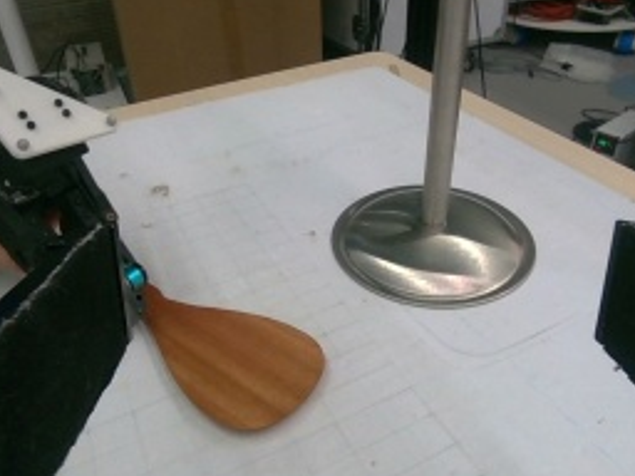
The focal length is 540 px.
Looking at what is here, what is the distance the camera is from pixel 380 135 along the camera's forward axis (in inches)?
21.89

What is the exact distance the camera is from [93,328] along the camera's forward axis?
0.260 feet

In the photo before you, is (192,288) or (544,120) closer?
(192,288)

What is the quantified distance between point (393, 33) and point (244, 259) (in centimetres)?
170.6

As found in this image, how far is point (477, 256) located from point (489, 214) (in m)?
0.055

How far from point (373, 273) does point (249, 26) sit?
183.5cm

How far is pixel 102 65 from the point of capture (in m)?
2.283

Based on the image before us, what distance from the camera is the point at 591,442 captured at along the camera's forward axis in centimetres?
26.9

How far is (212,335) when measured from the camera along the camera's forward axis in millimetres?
319

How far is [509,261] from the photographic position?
377mm

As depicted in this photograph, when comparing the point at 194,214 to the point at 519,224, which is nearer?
the point at 519,224

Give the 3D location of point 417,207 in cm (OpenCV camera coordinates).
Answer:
(7.9, -2.5, 42.9)

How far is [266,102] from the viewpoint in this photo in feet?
2.101

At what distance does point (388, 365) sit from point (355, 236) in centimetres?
12.0

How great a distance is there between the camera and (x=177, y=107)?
0.639 meters

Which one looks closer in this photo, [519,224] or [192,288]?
[192,288]

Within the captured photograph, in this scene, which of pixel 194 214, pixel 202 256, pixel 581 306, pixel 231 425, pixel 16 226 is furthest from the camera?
pixel 194 214

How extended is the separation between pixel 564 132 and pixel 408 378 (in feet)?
6.582

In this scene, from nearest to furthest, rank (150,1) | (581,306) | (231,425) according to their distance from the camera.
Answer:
(231,425) < (581,306) < (150,1)

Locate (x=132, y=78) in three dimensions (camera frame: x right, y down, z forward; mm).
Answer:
(-689, -597, 1975)

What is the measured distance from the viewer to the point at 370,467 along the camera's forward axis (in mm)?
262

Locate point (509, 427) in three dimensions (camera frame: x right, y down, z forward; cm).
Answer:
(9.7, 9.6, 27.7)

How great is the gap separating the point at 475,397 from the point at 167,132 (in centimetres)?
43.4
